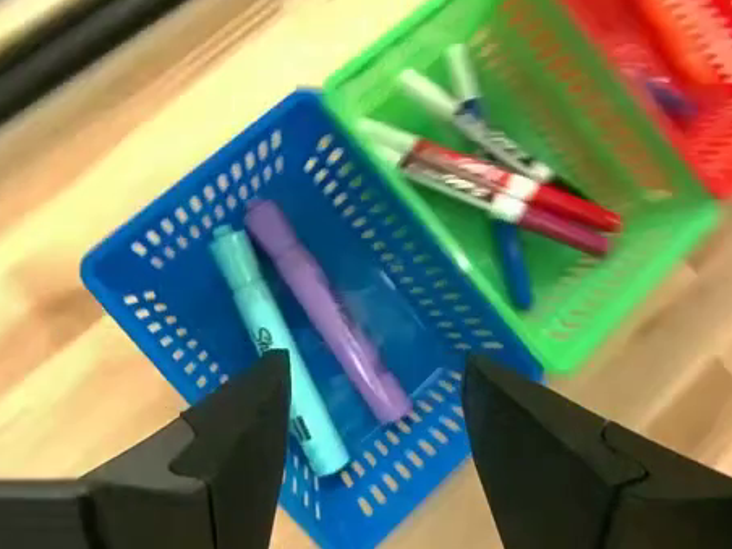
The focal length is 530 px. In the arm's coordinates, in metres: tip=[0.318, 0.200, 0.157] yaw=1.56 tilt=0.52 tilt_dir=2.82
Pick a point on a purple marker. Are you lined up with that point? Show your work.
Purple marker: at (327, 308)
Spot straight below the gripper: (309, 372)
Offset right in the picture ≈ 0.006 m
Offset up in the picture ≈ 0.029 m
Picture right, in the arm's axes = (cos(yaw), sin(yaw)) = (cos(1.56), sin(1.56)) = (0.011, 1.000)
Picture up, in the arm's axes = (-sin(yaw), cos(yaw)) = (-1.000, 0.011)
Move = offset right × picture right + offset up × picture up = 0.006 × (0.011, 1.000) + 0.029 × (-1.000, 0.011) = (-0.029, 0.006) m
New position = tip + move = (0.318, 0.200) + (-0.029, 0.006) = (0.289, 0.206) m
Length of the move = √((-0.029)² + 0.006²) = 0.030 m
Lined up (within 0.02 m)? 0.030 ≥ 0.02, so no
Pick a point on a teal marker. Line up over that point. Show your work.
Teal marker: at (269, 331)
Spot straight below the gripper: (309, 372)
Offset right in the picture ≈ -0.020 m
Offset up in the picture ≈ 0.019 m
Picture right, in the arm's axes = (cos(yaw), sin(yaw)) = (cos(1.56), sin(1.56)) = (0.011, 1.000)
Picture up, in the arm's axes = (-sin(yaw), cos(yaw)) = (-1.000, 0.011)
Move = offset right × picture right + offset up × picture up = -0.020 × (0.011, 1.000) + 0.019 × (-1.000, 0.011) = (-0.019, -0.020) m
New position = tip + move = (0.318, 0.200) + (-0.019, -0.020) = (0.299, 0.180) m
Length of the move = √((-0.019)² + (-0.020)²) = 0.028 m
Already lined up (within 0.02 m)? 0.028 ≥ 0.02, so no
